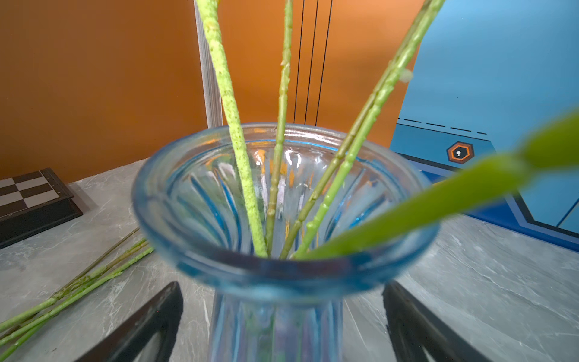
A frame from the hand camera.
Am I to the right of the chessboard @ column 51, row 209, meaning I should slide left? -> yes
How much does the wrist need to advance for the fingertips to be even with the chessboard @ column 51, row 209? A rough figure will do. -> approximately 22 centimeters
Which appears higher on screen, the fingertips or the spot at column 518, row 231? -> the spot at column 518, row 231
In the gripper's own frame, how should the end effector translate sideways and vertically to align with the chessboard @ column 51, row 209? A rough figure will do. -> left: 38 centimeters, then down: 11 centimeters
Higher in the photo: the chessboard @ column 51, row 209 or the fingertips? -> the chessboard @ column 51, row 209
